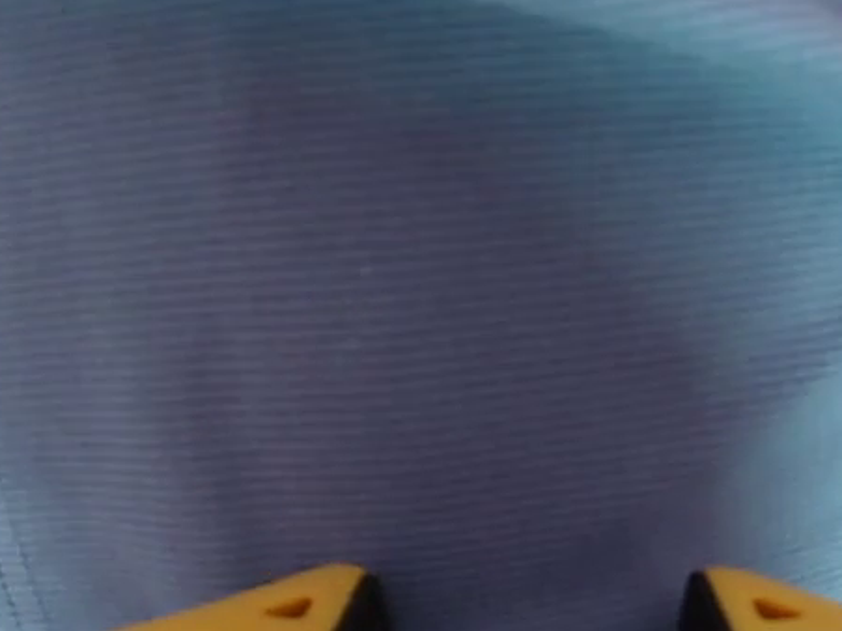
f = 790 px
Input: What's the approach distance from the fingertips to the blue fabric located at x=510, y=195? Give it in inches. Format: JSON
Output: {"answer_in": 0.8}
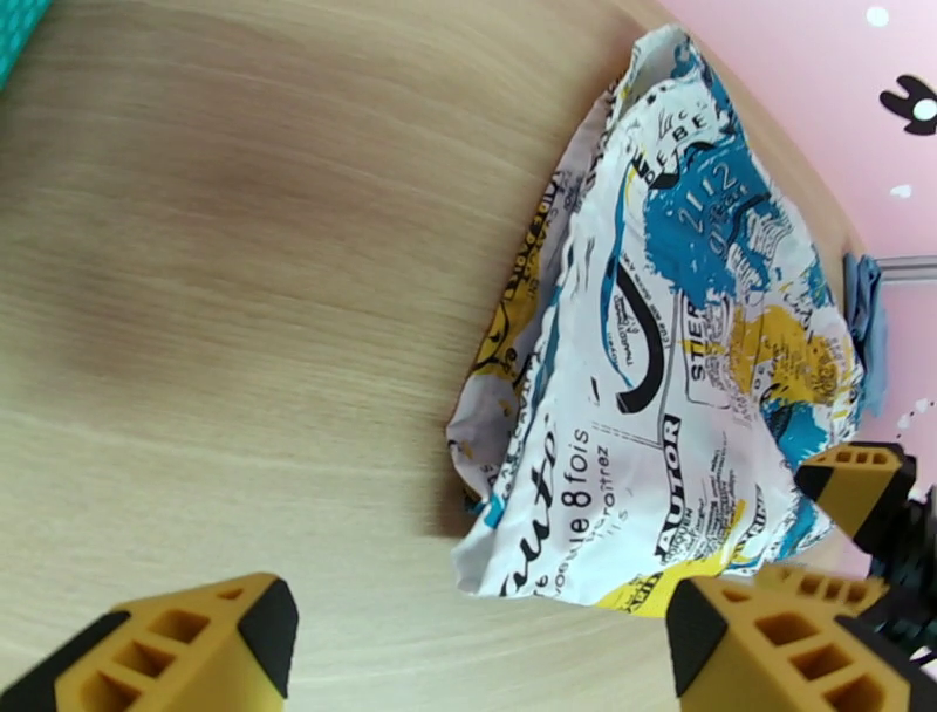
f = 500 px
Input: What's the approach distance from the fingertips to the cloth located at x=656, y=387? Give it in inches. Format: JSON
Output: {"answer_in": 5.3}
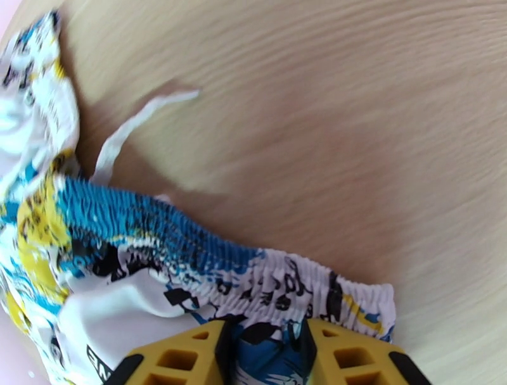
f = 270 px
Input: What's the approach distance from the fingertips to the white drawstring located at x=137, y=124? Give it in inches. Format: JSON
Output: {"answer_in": 1.6}
